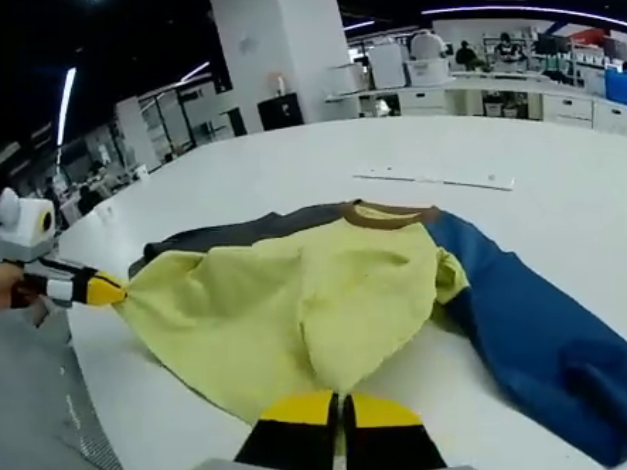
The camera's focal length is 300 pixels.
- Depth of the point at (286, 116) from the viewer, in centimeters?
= 268.2
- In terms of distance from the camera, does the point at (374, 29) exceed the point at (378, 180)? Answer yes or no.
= yes
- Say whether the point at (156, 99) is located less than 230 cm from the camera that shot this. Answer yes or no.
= no
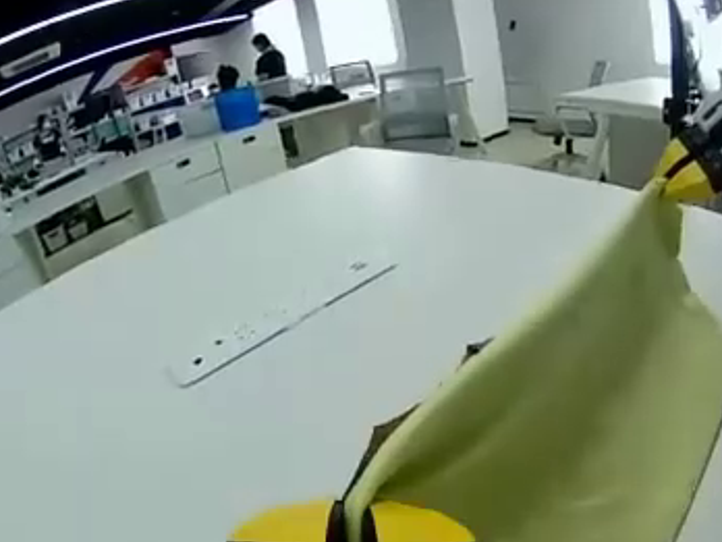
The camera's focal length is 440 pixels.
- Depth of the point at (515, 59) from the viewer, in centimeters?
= 466.7
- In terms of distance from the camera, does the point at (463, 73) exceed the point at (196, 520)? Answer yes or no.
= yes
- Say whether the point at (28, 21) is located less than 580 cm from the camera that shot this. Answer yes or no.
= yes
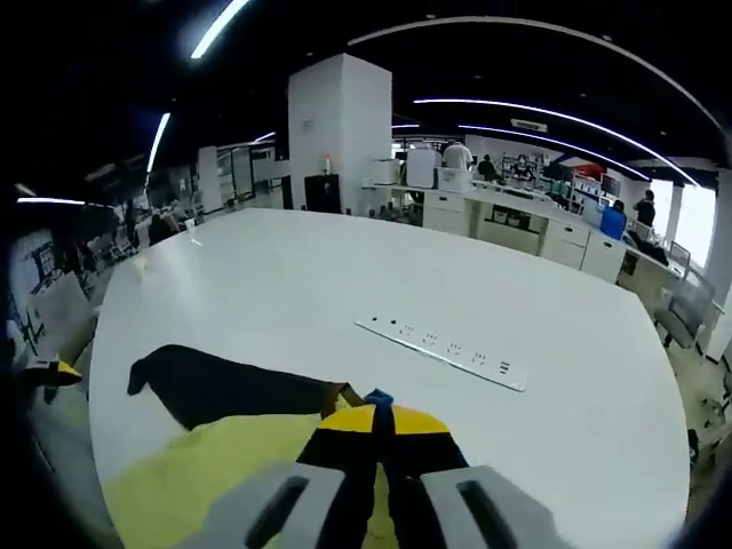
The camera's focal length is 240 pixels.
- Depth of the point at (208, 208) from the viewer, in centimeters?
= 453.7
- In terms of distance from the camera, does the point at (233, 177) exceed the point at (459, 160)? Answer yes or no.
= yes
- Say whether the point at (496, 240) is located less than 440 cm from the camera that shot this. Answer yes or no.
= yes
